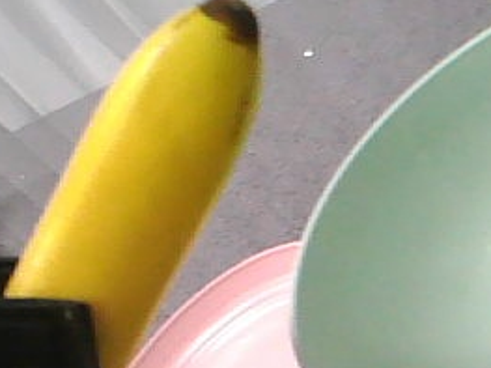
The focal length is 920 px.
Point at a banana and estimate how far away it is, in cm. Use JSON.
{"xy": [144, 178], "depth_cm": 23.4}
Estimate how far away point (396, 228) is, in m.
0.378
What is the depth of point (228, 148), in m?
0.236
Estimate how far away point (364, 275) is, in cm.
36.2
